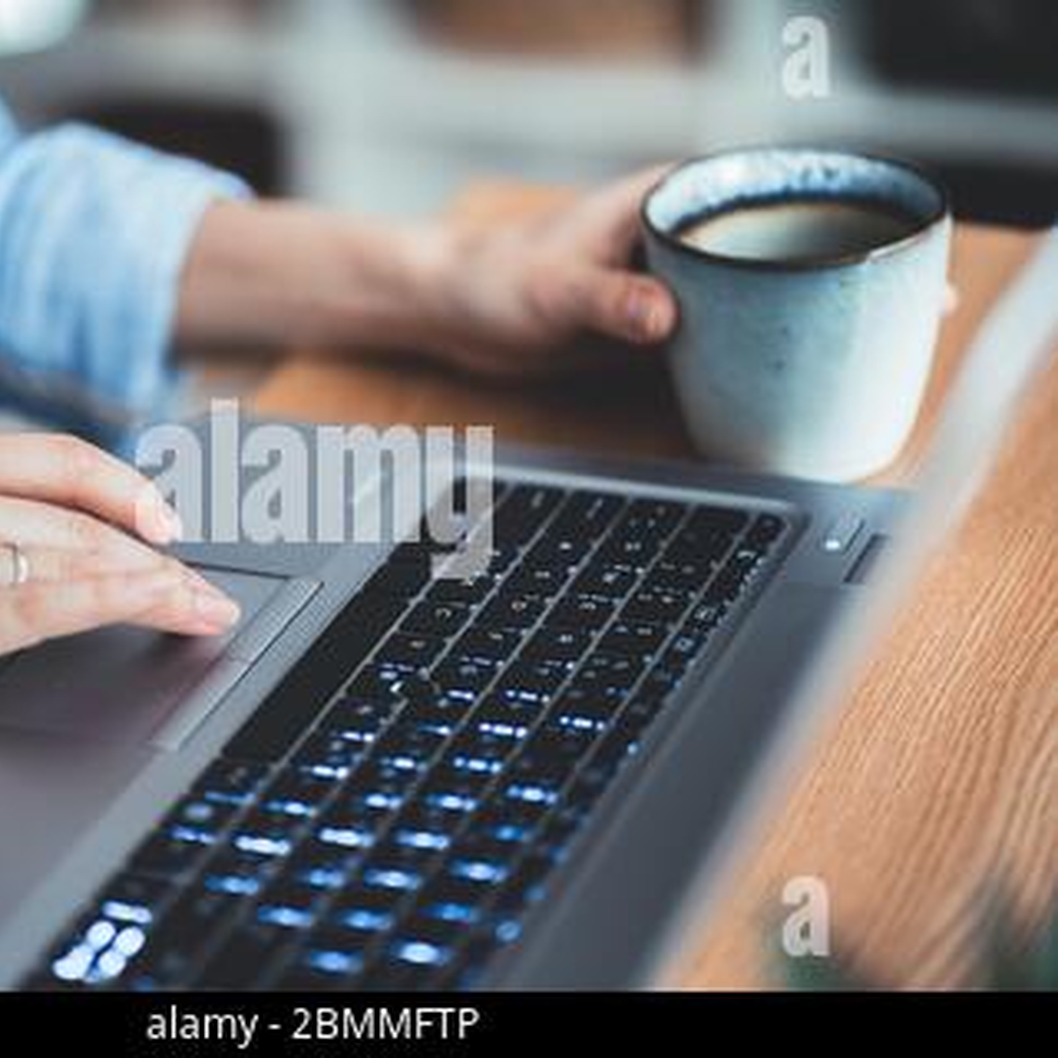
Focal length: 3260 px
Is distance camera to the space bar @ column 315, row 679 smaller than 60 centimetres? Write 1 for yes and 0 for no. 0
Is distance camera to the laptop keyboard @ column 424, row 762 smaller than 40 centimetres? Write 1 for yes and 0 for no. 0
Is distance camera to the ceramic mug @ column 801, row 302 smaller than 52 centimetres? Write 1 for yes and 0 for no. 0
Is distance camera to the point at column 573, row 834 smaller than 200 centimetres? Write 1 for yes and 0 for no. 1
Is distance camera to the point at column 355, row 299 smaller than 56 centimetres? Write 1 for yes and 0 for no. 0
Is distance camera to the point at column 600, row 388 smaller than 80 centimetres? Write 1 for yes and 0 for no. 0
